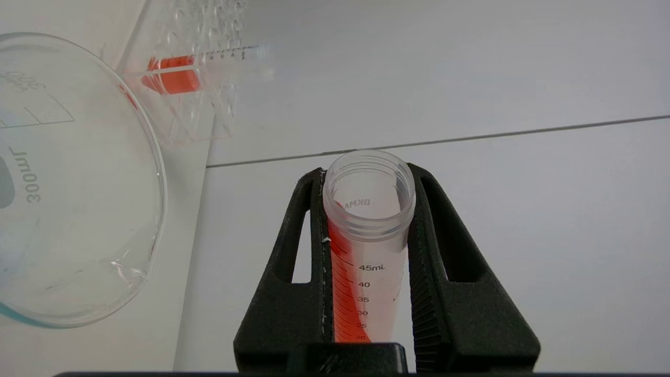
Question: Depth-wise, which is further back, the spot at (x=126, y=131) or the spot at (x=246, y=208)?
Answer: spot at (x=246, y=208)

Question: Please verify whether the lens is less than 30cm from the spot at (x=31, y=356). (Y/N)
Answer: Y

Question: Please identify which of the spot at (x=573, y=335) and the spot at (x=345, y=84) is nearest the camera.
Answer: spot at (x=573, y=335)

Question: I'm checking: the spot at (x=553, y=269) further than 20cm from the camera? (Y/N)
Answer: Y

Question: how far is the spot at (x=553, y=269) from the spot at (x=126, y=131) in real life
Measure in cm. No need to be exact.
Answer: 41

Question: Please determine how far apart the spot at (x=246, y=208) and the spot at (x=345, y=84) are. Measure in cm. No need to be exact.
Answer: 23

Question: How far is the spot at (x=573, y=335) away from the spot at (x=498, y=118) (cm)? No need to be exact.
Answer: 25

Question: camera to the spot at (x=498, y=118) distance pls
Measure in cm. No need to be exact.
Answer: 42

